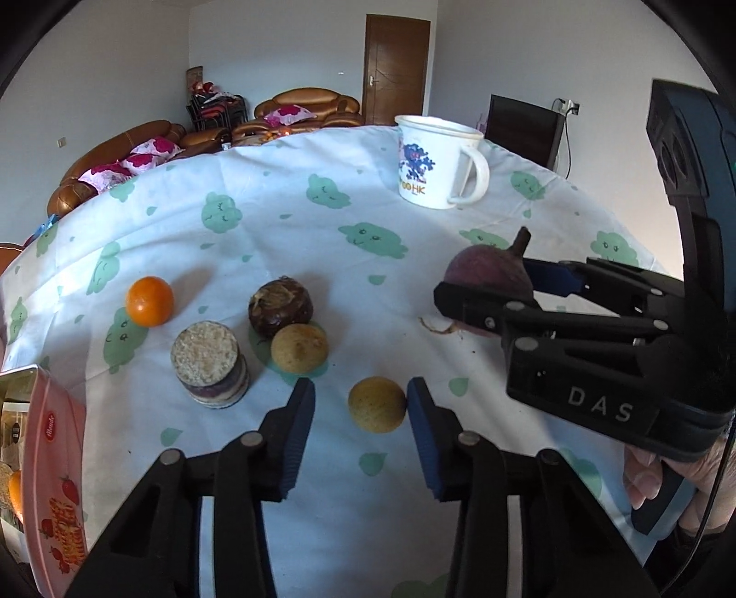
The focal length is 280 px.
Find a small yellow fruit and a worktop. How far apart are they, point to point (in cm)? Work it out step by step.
Small yellow fruit: at (377, 404), depth ≈ 11.0 cm
Worktop: at (414, 221), depth ≈ 26.8 cm
Gap in the image plane ≈ 13.8 cm
Depth gap = 26.8 - 11.0 = 15.8 cm
Straight-line distance = sqrt(gap in the image plane^2 + depth gap^2) = sqrt(13.8^2 + 15.8^2) = 21.0 cm
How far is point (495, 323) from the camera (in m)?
0.10
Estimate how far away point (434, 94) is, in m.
2.93
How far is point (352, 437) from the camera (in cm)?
12.3
